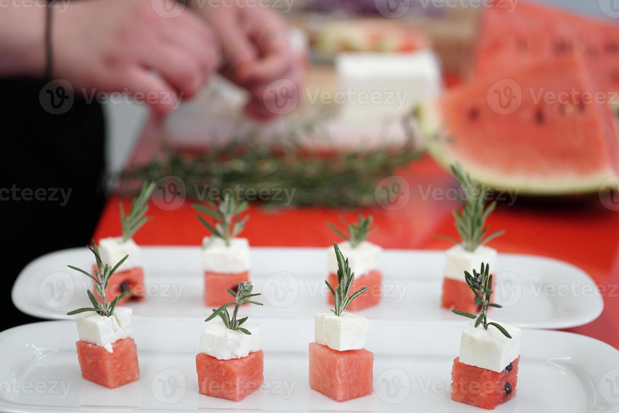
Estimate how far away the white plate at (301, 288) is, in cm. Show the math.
Edge pixels: (14, 284), (602, 295)
True span ≈ 30.5 cm
Span in the image = √((602 - 14)² + (295 - 284)²) = 588 px
Focal length ≈ 1350 px
Depth = focal length × true span / span in the image = 1350 × 30.5 / 588 = 70.0 cm
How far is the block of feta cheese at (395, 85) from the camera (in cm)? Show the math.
Edge pixels: (338, 87), (441, 83)
True span ≈ 8.3 cm
Span in the image = √((441 - 338)² + (87 - 83)²) = 103 px
Depth = focal length × true span / span in the image = 1350 × 8.3 / 103 = 108.8 cm
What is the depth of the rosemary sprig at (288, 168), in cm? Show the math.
Edge pixels: (121, 171), (411, 162)
True span ≈ 18.2 cm
Span in the image = √((411 - 121)² + (171 - 162)²) = 290 px
Depth = focal length × true span / span in the image = 1350 × 18.2 / 290 = 84.7 cm
